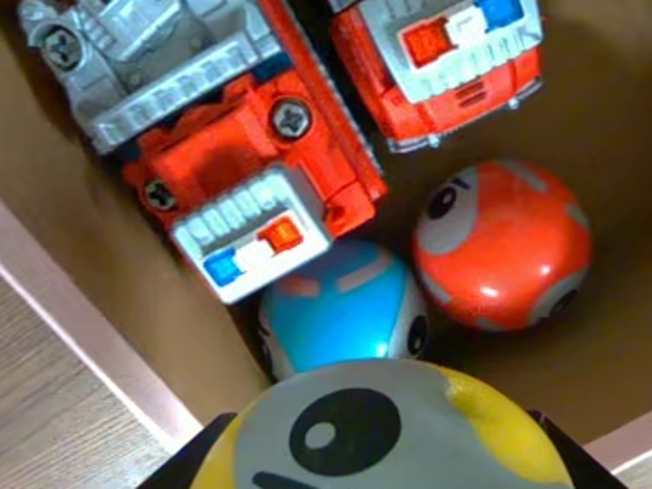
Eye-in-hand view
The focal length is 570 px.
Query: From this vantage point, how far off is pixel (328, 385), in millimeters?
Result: ~79mm
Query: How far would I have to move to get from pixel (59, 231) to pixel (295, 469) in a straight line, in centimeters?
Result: ~9.7cm
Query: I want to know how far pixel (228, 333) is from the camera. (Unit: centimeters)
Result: ~19.1cm
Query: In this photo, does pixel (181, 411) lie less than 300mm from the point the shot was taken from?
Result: yes
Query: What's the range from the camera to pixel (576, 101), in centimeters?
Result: ~20.2cm
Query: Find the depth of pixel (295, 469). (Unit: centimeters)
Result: ~6.9cm
